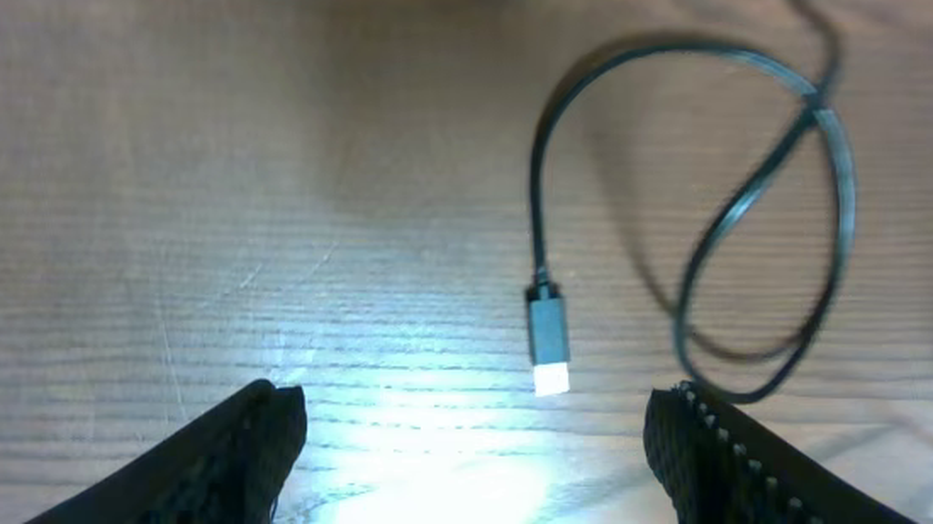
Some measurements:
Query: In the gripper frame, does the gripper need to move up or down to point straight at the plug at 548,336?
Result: down
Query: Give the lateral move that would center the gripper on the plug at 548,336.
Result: right 3 centimeters
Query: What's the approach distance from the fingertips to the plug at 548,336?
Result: 11 centimeters
